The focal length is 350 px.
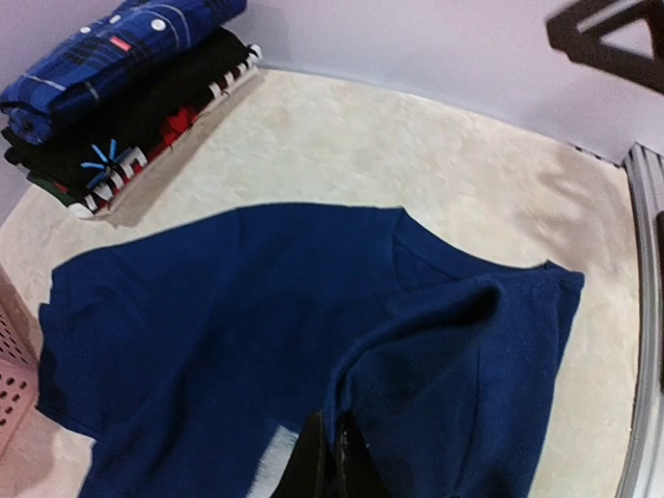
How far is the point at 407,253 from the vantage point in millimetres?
269

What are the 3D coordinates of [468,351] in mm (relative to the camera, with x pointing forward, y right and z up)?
(227, 98, -75)

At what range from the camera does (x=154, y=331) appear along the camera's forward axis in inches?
9.63

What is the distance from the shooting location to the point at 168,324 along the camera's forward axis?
247 mm

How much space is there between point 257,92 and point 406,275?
0.930 feet

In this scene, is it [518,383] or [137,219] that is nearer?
[518,383]

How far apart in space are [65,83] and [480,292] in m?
0.364

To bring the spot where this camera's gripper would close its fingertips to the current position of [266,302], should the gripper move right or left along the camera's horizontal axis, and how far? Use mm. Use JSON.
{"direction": "left", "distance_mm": 47}

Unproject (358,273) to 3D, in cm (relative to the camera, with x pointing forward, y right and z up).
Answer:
(26.1, 2.2, -2.2)

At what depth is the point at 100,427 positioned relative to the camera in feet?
0.676

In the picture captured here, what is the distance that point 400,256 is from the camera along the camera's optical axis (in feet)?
0.879

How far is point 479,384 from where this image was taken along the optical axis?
209 millimetres

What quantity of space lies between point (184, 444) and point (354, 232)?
0.670 feet

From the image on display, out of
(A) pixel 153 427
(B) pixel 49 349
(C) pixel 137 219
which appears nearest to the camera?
(A) pixel 153 427

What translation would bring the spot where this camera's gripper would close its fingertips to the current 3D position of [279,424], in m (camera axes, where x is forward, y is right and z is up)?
(0.116, -0.033, -0.066)

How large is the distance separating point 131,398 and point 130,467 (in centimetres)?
5.3

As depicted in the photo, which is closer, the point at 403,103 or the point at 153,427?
the point at 153,427

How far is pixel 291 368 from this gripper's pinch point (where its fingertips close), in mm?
142

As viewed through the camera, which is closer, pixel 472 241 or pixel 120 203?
pixel 472 241

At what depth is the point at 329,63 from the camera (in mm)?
465

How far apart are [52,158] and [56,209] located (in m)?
0.112

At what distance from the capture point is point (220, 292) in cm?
25.6

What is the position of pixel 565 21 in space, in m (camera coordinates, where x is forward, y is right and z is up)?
(0.104, 0.099, 0.093)

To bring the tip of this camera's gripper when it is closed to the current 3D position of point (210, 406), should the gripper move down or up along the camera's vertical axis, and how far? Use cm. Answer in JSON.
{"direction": "down", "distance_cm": 5.9}

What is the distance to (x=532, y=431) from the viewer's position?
189mm

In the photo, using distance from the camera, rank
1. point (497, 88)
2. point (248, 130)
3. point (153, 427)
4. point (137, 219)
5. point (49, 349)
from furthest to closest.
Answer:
point (497, 88), point (248, 130), point (137, 219), point (49, 349), point (153, 427)

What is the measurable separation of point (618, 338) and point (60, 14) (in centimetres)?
72.1
